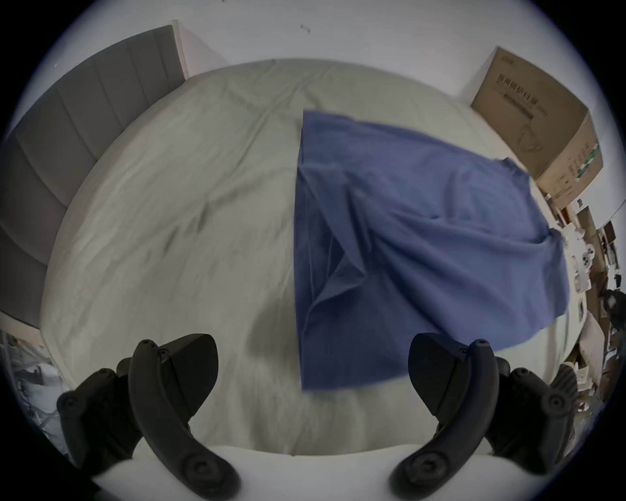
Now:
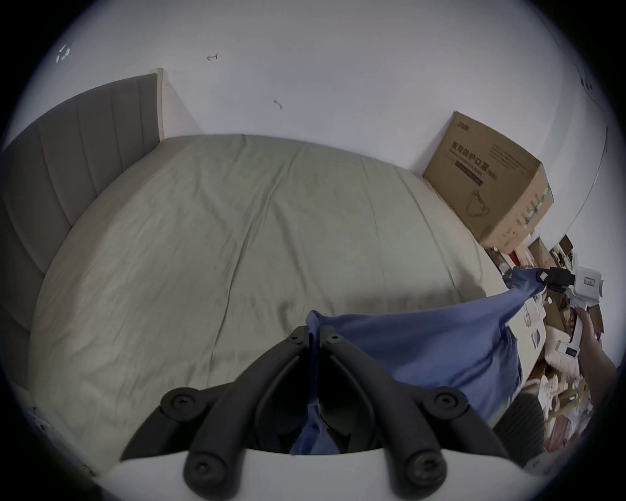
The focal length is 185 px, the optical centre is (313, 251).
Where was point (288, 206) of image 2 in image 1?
[322, 92]
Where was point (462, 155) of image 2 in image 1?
[510, 87]
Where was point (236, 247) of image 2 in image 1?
[263, 117]
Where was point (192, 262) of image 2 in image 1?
[211, 133]
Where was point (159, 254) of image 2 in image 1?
[178, 138]
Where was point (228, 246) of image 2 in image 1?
[254, 117]
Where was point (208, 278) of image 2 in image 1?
[227, 140]
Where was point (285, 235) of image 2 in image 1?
[319, 108]
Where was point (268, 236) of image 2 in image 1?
[299, 108]
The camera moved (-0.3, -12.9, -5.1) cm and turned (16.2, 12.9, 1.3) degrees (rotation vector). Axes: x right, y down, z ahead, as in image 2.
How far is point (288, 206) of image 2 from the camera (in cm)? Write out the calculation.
Match in image 1: (322, 92)
Lens distortion: too large to triangulate
Depth ≈ 41.5 cm
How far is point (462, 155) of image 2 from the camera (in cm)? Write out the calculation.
Match in image 1: (510, 87)
Lens distortion: too large to triangulate
Depth ≈ 68.2 cm
